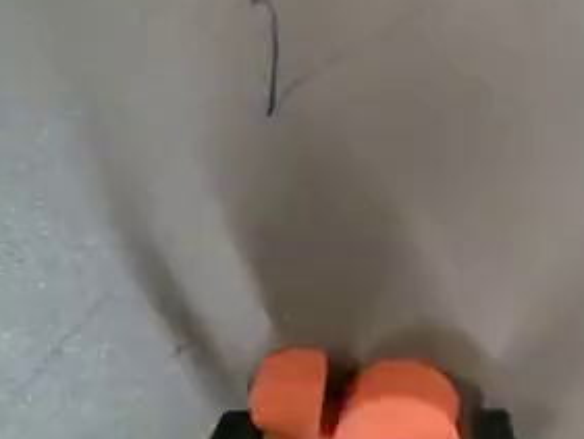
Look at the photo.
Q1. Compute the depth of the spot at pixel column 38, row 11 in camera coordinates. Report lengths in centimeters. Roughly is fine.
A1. 14 centimeters from the camera.

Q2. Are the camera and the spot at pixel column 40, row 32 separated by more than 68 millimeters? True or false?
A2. True.

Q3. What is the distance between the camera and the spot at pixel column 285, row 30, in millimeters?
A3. It's roughly 135 millimeters from the lens.

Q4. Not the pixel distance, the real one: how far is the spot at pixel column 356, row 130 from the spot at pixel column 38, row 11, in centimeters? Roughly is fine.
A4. It's about 6 centimeters.

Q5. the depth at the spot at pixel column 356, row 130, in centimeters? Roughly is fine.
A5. Close to 14 centimeters.

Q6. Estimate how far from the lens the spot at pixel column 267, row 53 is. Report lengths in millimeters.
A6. Somewhere near 137 millimeters.

